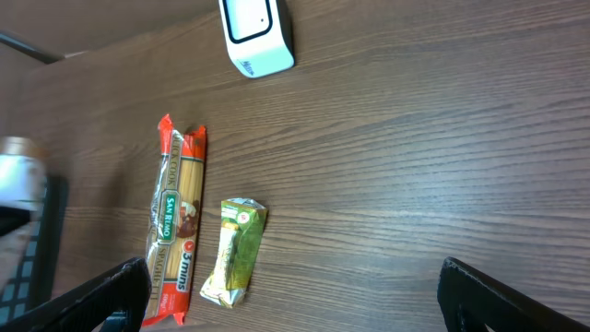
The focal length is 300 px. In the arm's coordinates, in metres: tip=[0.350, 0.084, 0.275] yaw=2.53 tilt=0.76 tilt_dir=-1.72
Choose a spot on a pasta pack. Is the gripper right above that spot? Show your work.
Pasta pack: pixel (175, 210)
Going straight down, the gripper lands at: (388, 247)
Error right in the picture ≈ -0.293 m
Error up in the picture ≈ 0.047 m
Picture right, in the arm's axes = (cos(yaw), sin(yaw)) = (cos(2.53), sin(2.53)) = (-0.819, 0.574)
Picture up, in the arm's axes = (-sin(yaw), cos(yaw)) = (-0.574, -0.819)
Move = error right * picture right + error up * picture up = -0.293 * (-0.819, 0.574) + 0.047 * (-0.574, -0.819) = (0.213, -0.207) m
Goal = tip + move = (0.350, 0.084) + (0.213, -0.207) = (0.563, -0.123) m
Length of the move = sqrt(0.213^2 + (-0.207)^2) = 0.297 m
Lined up (within 0.02 m)? 0.297 >= 0.02, so no
